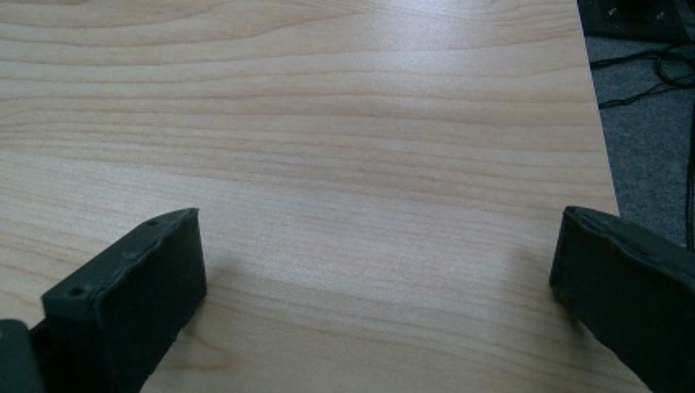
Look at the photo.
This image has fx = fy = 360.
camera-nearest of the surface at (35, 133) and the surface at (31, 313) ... surface at (31, 313)
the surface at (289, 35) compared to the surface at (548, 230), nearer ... surface at (548, 230)
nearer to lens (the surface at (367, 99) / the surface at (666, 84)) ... surface at (367, 99)
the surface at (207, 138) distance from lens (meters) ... 0.12
